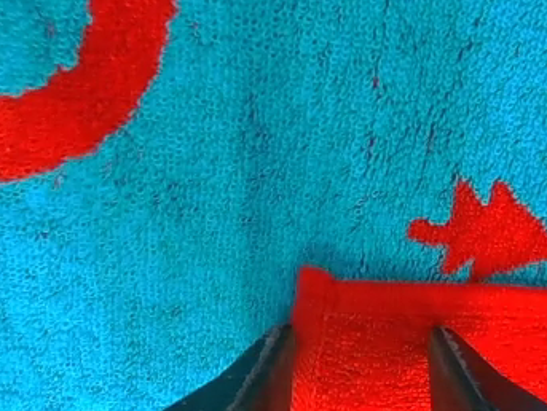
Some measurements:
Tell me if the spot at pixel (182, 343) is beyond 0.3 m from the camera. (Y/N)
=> N
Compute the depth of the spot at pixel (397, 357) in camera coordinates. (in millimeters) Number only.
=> 148
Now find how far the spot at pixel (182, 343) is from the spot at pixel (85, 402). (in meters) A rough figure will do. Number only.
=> 0.03
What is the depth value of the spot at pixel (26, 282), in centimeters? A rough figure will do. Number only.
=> 14
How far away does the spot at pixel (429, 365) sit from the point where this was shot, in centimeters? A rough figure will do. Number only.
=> 15
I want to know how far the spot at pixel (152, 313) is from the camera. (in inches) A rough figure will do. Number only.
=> 6
